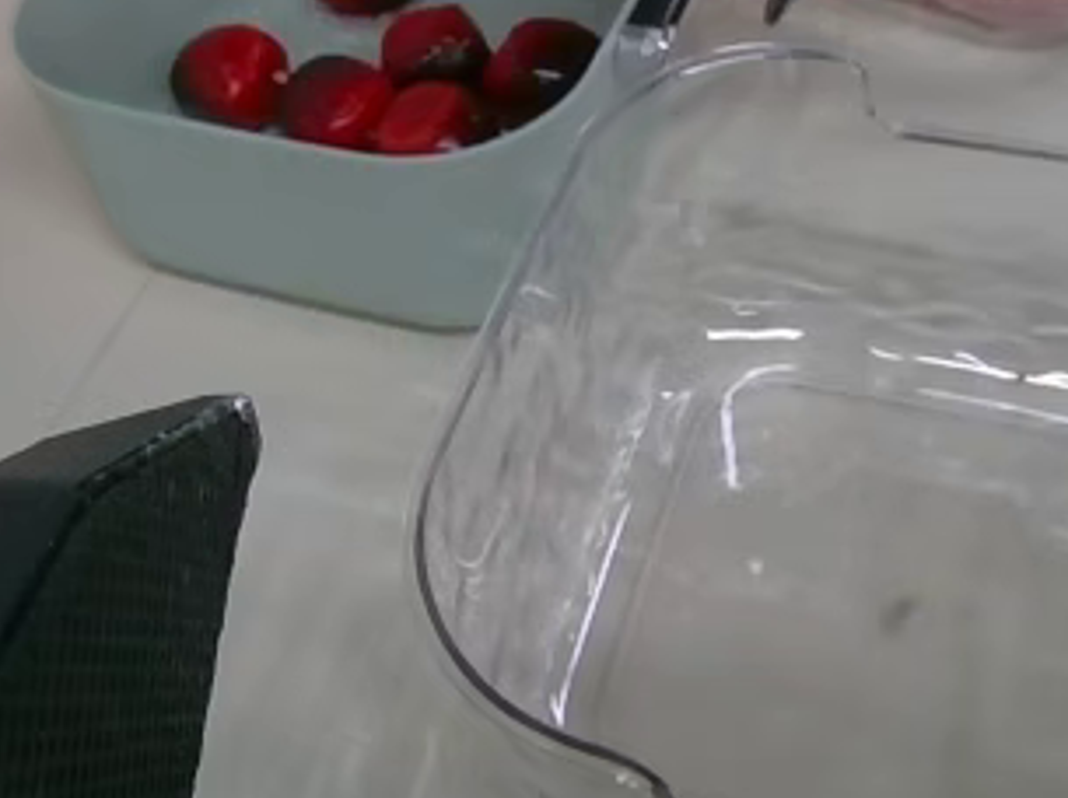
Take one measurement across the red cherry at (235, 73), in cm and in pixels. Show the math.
True size ~ 3.0 cm
Opposite edges: (175, 56), (283, 88)
Size in the image = sqrt((283 - 175)**2 + (88 - 56)**2) = 113 px
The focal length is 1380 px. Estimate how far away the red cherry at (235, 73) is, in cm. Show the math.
Distance = focal length * true size / size in the image = 1380 * 3.0 / 113 = 36.6 cm
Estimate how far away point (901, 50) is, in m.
0.378
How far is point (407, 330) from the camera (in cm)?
32.8
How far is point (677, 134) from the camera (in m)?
0.278
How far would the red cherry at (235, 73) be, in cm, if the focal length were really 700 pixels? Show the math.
Distance = focal length * true size / size in the image = 700 * 3.0 / 113 = 18.6 cm
